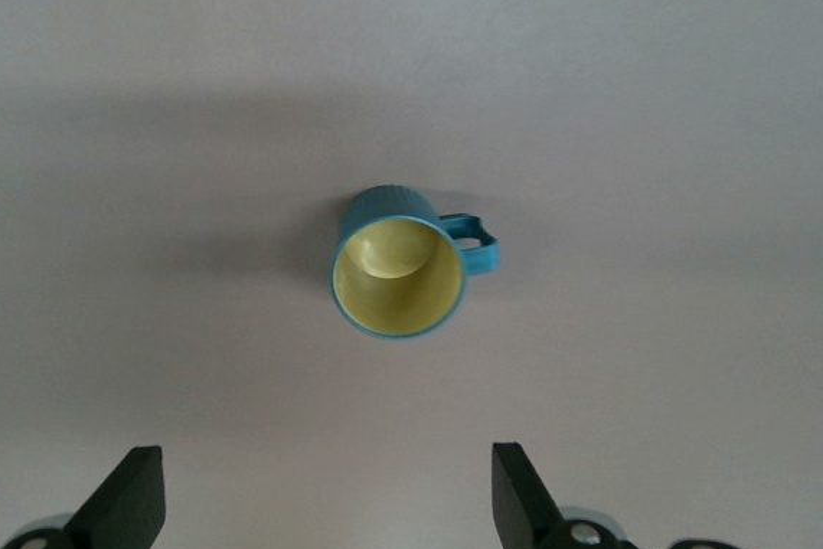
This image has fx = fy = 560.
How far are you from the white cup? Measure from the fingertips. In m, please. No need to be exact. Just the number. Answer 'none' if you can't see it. none
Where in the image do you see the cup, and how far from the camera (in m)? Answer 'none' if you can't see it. 398,278, 0.43 m
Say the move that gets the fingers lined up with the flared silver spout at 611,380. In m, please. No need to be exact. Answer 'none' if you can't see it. none
